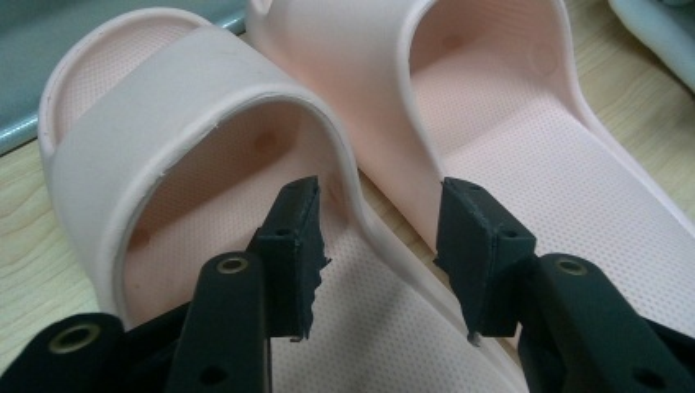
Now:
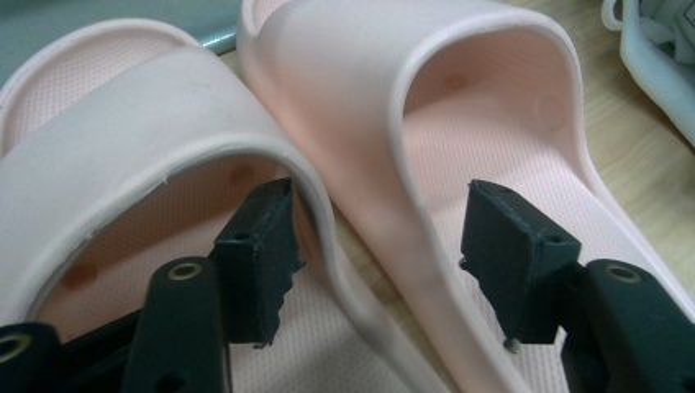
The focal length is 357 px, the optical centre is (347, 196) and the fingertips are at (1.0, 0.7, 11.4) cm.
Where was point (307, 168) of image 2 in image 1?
[332, 117]
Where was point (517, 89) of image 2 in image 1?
[511, 40]
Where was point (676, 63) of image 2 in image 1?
[663, 4]
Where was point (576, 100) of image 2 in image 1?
[565, 42]
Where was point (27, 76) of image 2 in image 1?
[67, 68]
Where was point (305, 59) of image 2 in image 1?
[316, 27]
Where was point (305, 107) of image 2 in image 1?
[319, 72]
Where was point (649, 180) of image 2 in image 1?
[644, 118]
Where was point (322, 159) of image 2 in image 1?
[341, 115]
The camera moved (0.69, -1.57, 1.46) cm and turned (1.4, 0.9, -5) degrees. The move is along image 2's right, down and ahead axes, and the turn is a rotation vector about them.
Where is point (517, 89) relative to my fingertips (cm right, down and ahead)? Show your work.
Same point in image 1: (511, 40)
Lens distortion: small
Without the rotation = (511, 40) rotated by (-1.4, -0.9, 5) degrees = (515, 66)
Parallax in y = 66 - 89 = -23 px
Pixels from centre = 66 - 196 = -130 px
Depth = (focal length · move down - pixels from centre · move ahead) / parallax = (357 · (-1.57) - (-130) · 1.46) / (-23) = (-560.49 - (-189.8)) / (-23) = -370.69 / (-23) = 16.1 cm
Right of the camera = (x - centre x) · depth / focal length = (517 - 347) · 16.1 / 357 = 7.7 cm
Down from the camera = (y - centre y) · depth / focal length = (89 - 196) · 16.1 / 357 = -4.8 cm
Offset = (right, down, depth) - fingertips = (7.7, -4.8, 16.1) - (1.0, 0.7, 11.4) = (6.7, -5.5, 4.7) cm
If I closed now, would that point be between the fingertips? no
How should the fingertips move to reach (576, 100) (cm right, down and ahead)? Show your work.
Same point in image 1: (565, 42)
Lens distortion: small
Without the rotation = (565, 42) rotated by (-1.4, -0.9, 5) degrees = (567, 73)
Parallax in y = 73 - 100 = -27 px
Pixels from centre = 73 - 196 = -123 px
Depth = (focal length · move down - pixels from centre · move ahead) / parallax = (357 · (-1.57) - (-123) · 1.46) / (-27) = (-560.49 - (-179.58)) / (-27) = -380.91 / (-27) = 14.1 cm
Right of the camera = (x - centre x) · depth / focal length = (576 - 347) · 14.1 / 357 = 9.0 cm
Down from the camera = (y - centre y) · depth / focal length = (100 - 196) · 14.1 / 357 = -3.8 cm
Offset = (right, down, depth) - fingertips = (9.0, -3.8, 14.1) - (1.0, 0.7, 11.4) = (8.0, -4.5, 2.7) cm
If I closed now, would that point be between the fingertips? no
